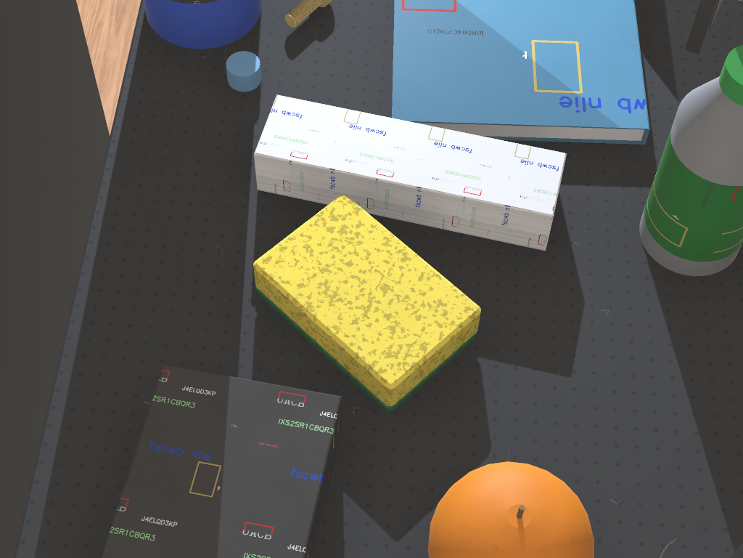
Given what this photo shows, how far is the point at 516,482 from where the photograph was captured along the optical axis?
1.890 ft

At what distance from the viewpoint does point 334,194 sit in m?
0.733

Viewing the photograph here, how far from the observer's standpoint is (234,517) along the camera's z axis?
597 millimetres

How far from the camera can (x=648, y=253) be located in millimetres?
729

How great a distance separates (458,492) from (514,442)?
88mm

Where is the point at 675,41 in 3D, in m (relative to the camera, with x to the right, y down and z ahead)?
(0.197, -0.154, 0.820)

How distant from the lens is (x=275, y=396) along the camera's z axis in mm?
632

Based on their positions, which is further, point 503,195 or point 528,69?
point 528,69

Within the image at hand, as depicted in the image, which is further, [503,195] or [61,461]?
[503,195]

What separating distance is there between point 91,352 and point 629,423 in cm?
29.2

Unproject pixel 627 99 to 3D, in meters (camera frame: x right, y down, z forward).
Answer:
(0.156, -0.109, 0.772)

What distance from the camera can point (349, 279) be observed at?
681 mm

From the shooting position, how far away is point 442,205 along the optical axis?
71.6 centimetres

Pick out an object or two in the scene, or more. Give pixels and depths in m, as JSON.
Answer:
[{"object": "bolt", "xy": [304, 11], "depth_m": 0.814}, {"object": "sponge", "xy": [366, 301], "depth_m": 0.673}]

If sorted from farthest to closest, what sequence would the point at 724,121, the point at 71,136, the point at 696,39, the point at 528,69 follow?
1. the point at 71,136
2. the point at 528,69
3. the point at 696,39
4. the point at 724,121

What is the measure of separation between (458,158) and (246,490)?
233mm

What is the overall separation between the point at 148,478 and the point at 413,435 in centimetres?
14.2

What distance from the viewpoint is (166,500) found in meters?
0.601
